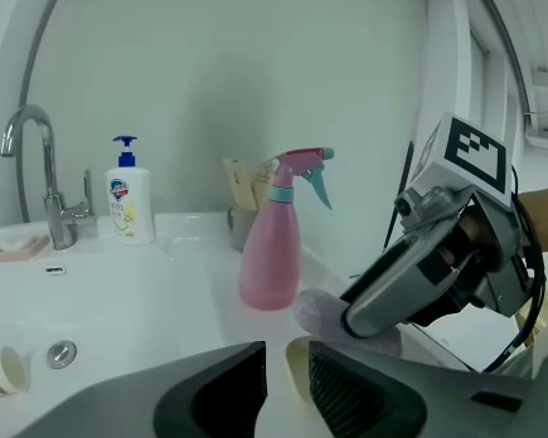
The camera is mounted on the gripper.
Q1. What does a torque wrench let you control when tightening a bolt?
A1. The tightening torque applied.

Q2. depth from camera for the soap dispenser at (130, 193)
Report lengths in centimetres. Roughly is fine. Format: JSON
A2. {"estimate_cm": 30}

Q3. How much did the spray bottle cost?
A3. Can't tell from a photo.

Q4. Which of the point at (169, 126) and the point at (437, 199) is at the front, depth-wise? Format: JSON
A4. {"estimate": "point at (437, 199)"}

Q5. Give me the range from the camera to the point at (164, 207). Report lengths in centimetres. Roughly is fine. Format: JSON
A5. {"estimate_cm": 53}

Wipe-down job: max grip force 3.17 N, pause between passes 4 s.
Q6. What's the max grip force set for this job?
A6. 3.17 N

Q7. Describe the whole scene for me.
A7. A white sink with a chrome faucet sits against a pale wall, with a white pump bottle with a blue top and a pink spray bottle standing behind and beside it. On the right, a hand-held gripper with a black-and-white marker cube is holding something pale and greyish near the counter. Dark gripper fingers show along the bottom edge.

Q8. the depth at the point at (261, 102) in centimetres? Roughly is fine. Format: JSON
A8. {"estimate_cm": 56}

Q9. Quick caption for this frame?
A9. A wrist-view shot of a white sink counter with a pink spray bottle, a pump bottle and a chrome faucet, with another gripper device reaching in from the right.

